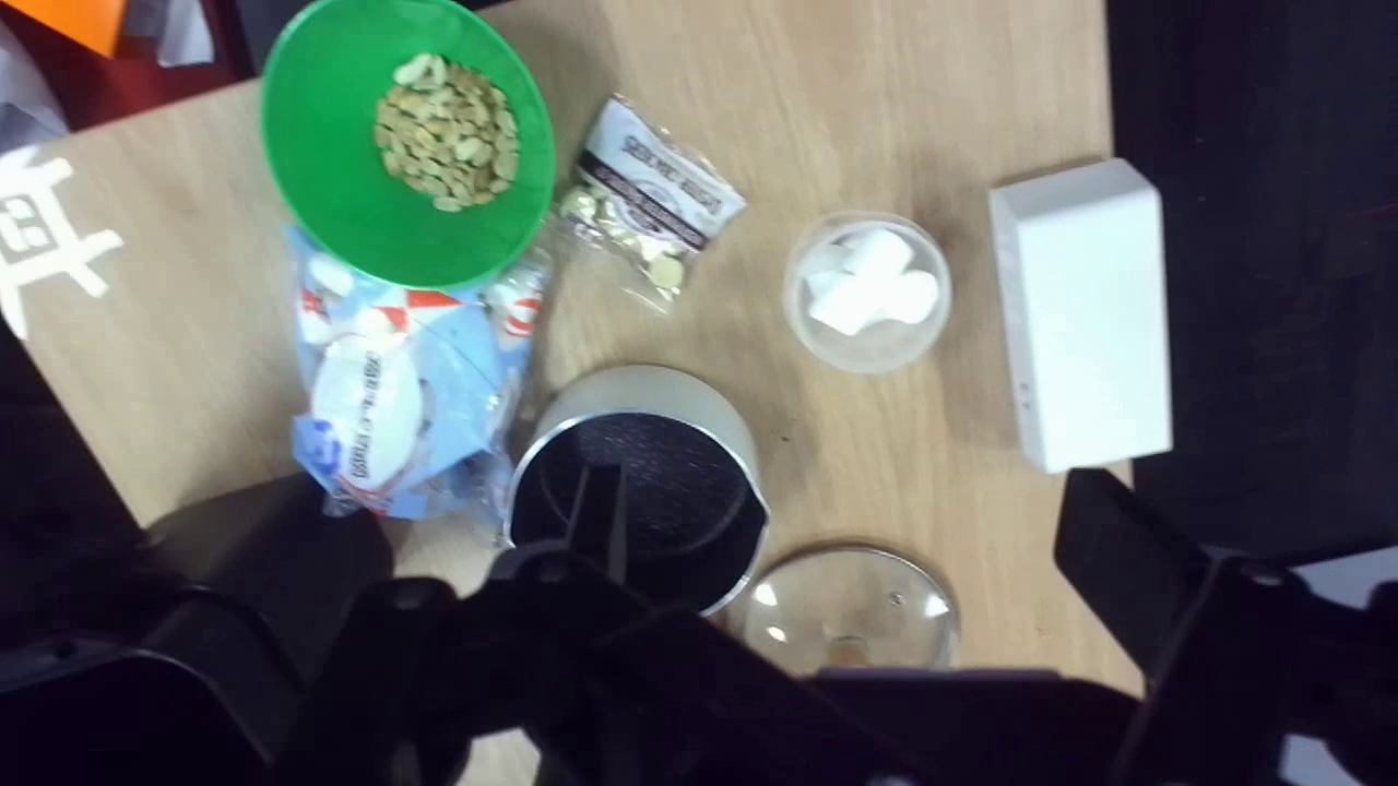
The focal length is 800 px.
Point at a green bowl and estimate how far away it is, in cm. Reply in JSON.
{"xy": [419, 247], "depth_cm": 49.3}
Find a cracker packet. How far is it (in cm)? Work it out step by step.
Position in the image: (648, 205)
Opposite edges: (578, 159), (702, 250)
Span in the image = √((702 − 578)² + (250 − 159)²) = 154 px
Physical span ≈ 9.5 cm
Depth = focal length × physical span ÷ span in the image = 800 × 9.5 ÷ 154 = 49.4 cm
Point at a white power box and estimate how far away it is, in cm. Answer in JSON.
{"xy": [1075, 219], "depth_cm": 45.7}
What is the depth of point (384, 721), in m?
0.085
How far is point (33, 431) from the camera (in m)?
1.391
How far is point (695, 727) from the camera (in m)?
0.082
